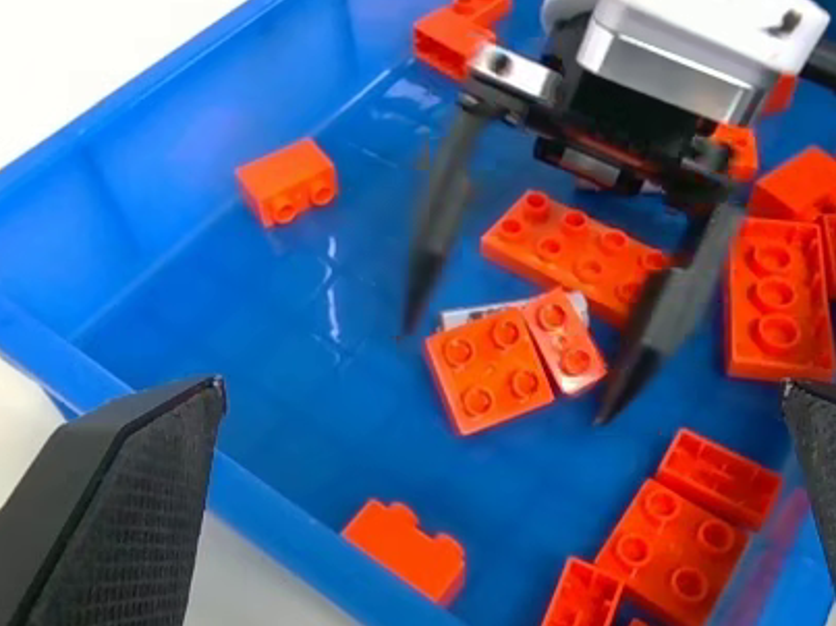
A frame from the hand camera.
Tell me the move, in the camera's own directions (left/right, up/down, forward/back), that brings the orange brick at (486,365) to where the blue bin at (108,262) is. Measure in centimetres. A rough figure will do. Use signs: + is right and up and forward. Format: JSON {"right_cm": -12, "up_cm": 3, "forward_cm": 3}
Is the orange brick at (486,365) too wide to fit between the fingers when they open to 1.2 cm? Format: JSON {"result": true}
